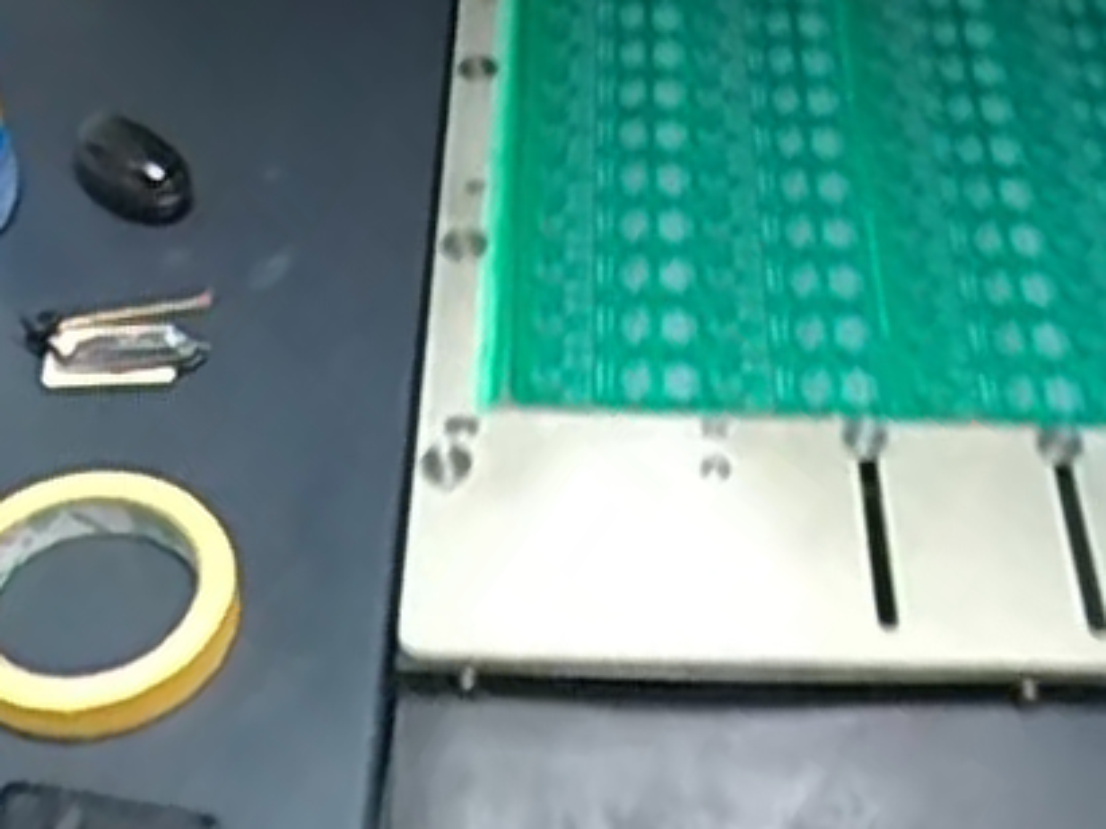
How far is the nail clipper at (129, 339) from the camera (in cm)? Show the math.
Endpoints: (23, 331), (212, 306)
Actual size ≈ 7.7 cm
Apparent size = √((212 - 23)² + (331 - 306)²) = 191 px
Focal length ≈ 1740 px
Distance from the camera = focal length × actual size / apparent size = 1740 × 7.7 / 191 = 70.1 cm
